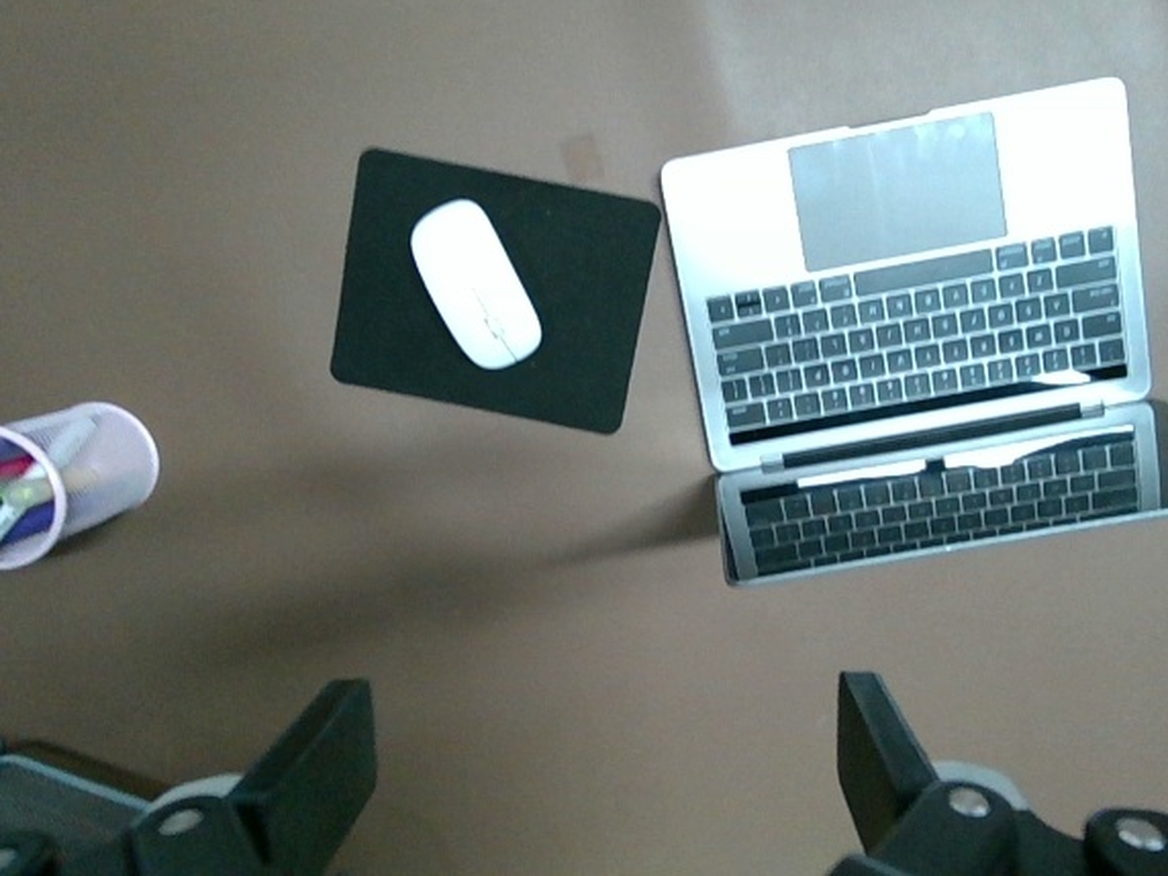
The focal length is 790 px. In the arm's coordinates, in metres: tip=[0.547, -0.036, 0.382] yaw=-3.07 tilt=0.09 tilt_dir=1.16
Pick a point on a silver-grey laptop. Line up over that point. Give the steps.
Silver-grey laptop: at (909, 284)
Where the gripper would land: (668, 390)
Offset right in the image ≈ 0.161 m
Offset up in the image ≈ 0.070 m
Image right, in the arm's axes = (cos(yaw), sin(yaw)) = (cos(-3.07), sin(-3.07)) = (-0.997, -0.072)
Image up, in the arm's axes = (-sin(yaw), cos(yaw)) = (0.072, -0.997)
Move = offset right * image right + offset up * image up = 0.161 * (-0.997, -0.072) + 0.070 * (0.072, -0.997) = (-0.155, -0.081) m
New position = tip + move = (0.547, -0.036) + (-0.155, -0.081) = (0.392, -0.117) m
Length of the move = sqrt((-0.155)^2 + (-0.081)^2) = 0.175 m
Lined up to begin with (within 0.02 m)? 0.175 >= 0.02, so no
